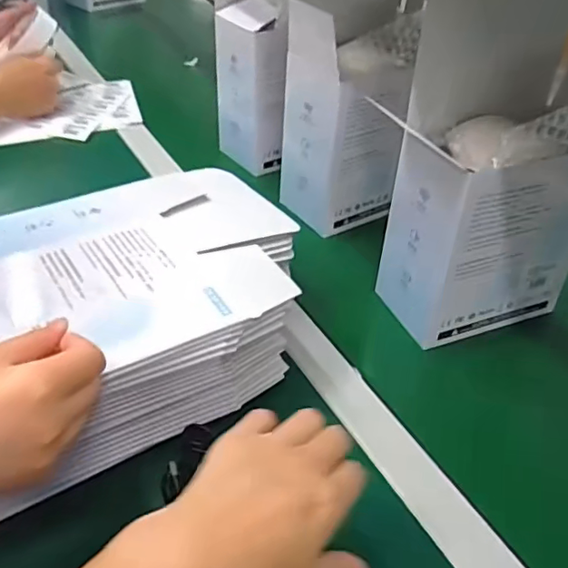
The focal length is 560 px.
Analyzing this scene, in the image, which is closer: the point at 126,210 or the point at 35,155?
the point at 126,210

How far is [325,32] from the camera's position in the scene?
20.78 inches

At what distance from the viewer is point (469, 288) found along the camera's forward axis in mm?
489

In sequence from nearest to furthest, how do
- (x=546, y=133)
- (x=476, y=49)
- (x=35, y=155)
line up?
1. (x=546, y=133)
2. (x=476, y=49)
3. (x=35, y=155)

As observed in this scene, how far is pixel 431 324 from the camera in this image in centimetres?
50.6

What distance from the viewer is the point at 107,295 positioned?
0.406 m

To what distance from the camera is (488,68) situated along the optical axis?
0.471 m

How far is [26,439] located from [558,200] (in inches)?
16.83

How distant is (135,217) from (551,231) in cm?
36.7

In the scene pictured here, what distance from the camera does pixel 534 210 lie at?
0.459 m

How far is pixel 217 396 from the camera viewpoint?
1.392ft

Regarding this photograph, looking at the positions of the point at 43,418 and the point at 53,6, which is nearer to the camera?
the point at 43,418

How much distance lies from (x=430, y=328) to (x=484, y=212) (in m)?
0.126

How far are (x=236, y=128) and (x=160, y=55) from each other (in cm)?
82.3

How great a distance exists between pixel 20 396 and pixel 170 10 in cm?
139.5

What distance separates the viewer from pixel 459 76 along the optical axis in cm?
46.6

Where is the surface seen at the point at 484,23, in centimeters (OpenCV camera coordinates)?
(16.2, -21.1, 44.7)

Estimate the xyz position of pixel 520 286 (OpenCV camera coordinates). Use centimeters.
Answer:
(22.3, 0.2, 51.5)

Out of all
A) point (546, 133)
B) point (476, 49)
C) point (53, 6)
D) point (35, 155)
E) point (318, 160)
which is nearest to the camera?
point (546, 133)

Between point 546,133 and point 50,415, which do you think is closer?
point 50,415

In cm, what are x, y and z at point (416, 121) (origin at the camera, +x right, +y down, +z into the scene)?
(11.1, -13.7, 46.7)

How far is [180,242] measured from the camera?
46.5 cm

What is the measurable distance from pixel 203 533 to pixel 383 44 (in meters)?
0.494
